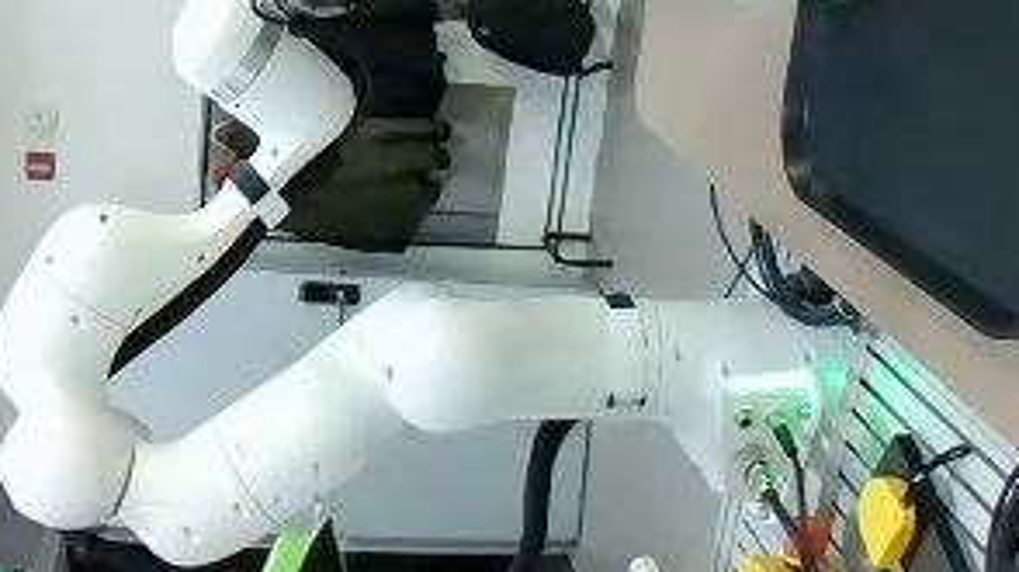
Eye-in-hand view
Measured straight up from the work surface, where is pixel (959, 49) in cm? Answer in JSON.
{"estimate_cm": 0.0}
